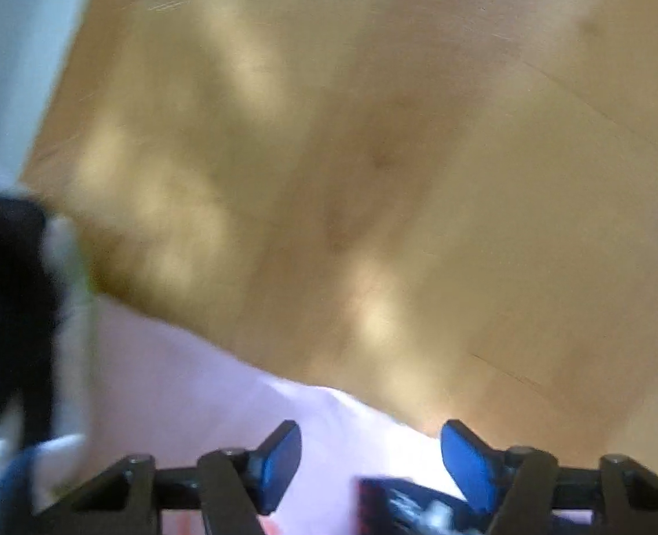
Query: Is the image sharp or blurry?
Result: It is blurry, especially at the left edge.
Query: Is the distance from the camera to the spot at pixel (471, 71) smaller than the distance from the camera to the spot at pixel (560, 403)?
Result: yes
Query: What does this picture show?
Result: A blurry view past a gripper's two dark jaws shows a pale pinkish sheet-like item on a wood-look surface, with something black and white at the left edge.
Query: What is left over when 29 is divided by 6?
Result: A remainder of 5
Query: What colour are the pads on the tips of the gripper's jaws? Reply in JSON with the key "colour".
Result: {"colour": "blue"}
